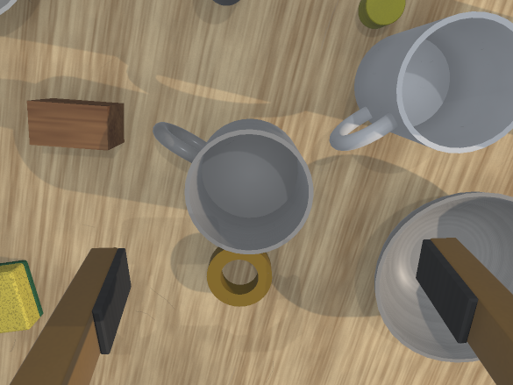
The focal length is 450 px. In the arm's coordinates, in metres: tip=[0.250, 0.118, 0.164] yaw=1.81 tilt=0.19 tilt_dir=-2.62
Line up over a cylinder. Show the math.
Cylinder: pixel (380, 12)
Where the gripper would land: (260, 137)
Error right in the image ≈ 0.083 m
Error up in the image ≈ 0.087 m
Image right, in the arm's axes = (cos(yaw), sin(yaw)) = (cos(1.81), sin(1.81)) = (-0.237, 0.972)
Image up, in the arm's axes = (-sin(yaw), cos(yaw)) = (-0.972, -0.237)
Move = error right × image right + error up × image up = 0.083 × (-0.237, 0.972) + 0.087 × (-0.972, -0.237) = (-0.104, 0.060) m
New position = tip + move = (0.250, 0.118) + (-0.104, 0.060) = (0.146, 0.178) m
Length of the move = √((-0.104)² + 0.060²) = 0.120 m
Lined up before the move (within 0.02 m)? 0.120 ≥ 0.02, so no
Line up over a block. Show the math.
Block: pixel (75, 124)
Where the gripper would land: (260, 137)
Error right in the image ≈ -0.133 m
Error up in the image ≈ 0.018 m
Image right, in the arm's axes = (cos(yaw), sin(yaw)) = (cos(1.81), sin(1.81)) = (-0.237, 0.972)
Image up, in the arm's axes = (-sin(yaw), cos(yaw)) = (-0.972, -0.237)
Move = error right × image right + error up × image up = -0.133 × (-0.237, 0.972) + 0.018 × (-0.972, -0.237) = (0.014, -0.134) m
New position = tip + move = (0.250, 0.118) + (0.014, -0.134) = (0.264, -0.016) m
Length of the move = √(0.014² + (-0.134)²) = 0.135 m
Lined up before the move (within 0.02 m)? 0.135 ≥ 0.02, so no
